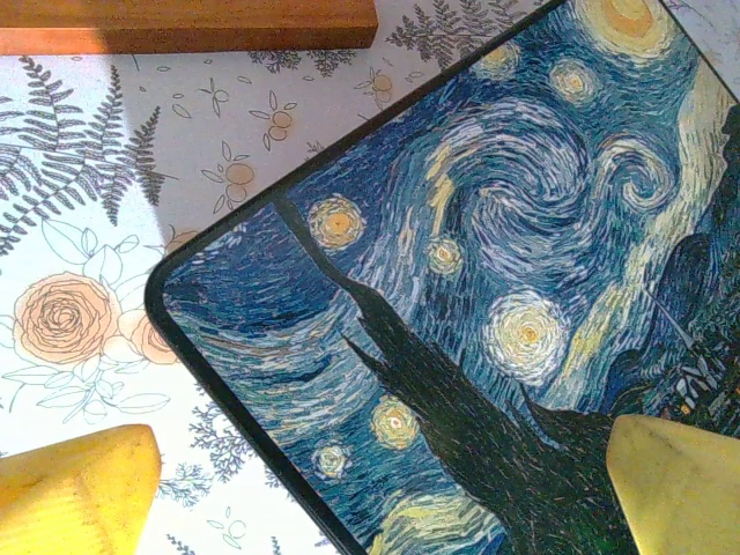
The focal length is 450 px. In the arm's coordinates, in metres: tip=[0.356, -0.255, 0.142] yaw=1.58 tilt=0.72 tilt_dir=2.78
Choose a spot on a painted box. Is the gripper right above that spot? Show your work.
Painted box: pixel (486, 289)
Where the gripper would land: (341, 423)
Error right in the image ≈ 0.048 m
Error up in the image ≈ 0.041 m
Image right, in the arm's axes = (cos(yaw), sin(yaw)) = (cos(1.58), sin(1.58)) = (-0.009, 1.000)
Image up, in the arm's axes = (-sin(yaw), cos(yaw)) = (-1.000, -0.009)
Move = error right × image right + error up × image up = 0.048 × (-0.009, 1.000) + 0.041 × (-1.000, -0.009) = (-0.041, 0.048) m
Target = tip + move = (0.356, -0.255) + (-0.041, 0.048) = (0.315, -0.207) m
Distance to move = √((-0.041)² + 0.048²) = 0.063 m
Lined up (within 0.02 m)? 0.063 ≥ 0.02, so no
